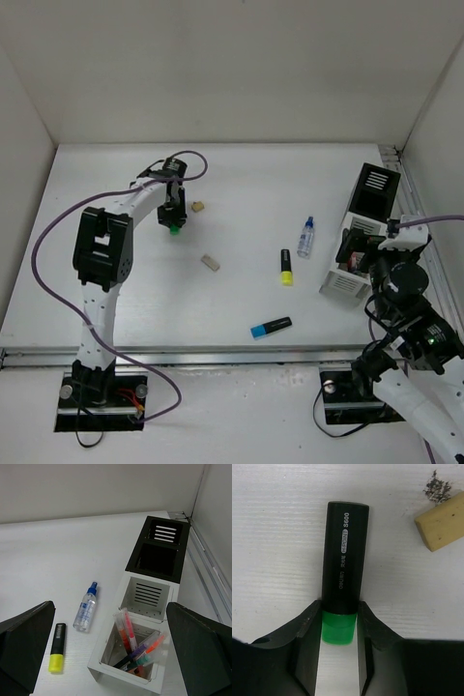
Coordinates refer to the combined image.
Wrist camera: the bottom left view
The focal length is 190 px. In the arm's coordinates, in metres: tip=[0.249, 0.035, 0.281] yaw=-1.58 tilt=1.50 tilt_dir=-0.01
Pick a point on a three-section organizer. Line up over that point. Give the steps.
Three-section organizer: at (120, 679)
Going straight down, the gripper lands at: (117, 669)
Gap right in the picture ≈ 0.006 m
Gap up in the picture ≈ -0.026 m
Picture right, in the arm's axes = (cos(yaw), sin(yaw)) = (cos(-1.58), sin(-1.58)) = (-0.009, -1.000)
Picture up, in the arm's axes = (-sin(yaw), cos(yaw)) = (1.000, -0.009)
Move = gap right × picture right + gap up × picture up = 0.006 × (-0.009, -1.000) + (-0.026) × (1.000, -0.009) = (-0.026, -0.006) m
Goal = tip + move = (0.249, 0.035) + (-0.026, -0.006) = (0.223, 0.029) m
Distance to move = √((-0.026)² + (-0.006)²) = 0.027 m
Lined up already (within 0.02 m)? 0.027 ≥ 0.02, so no
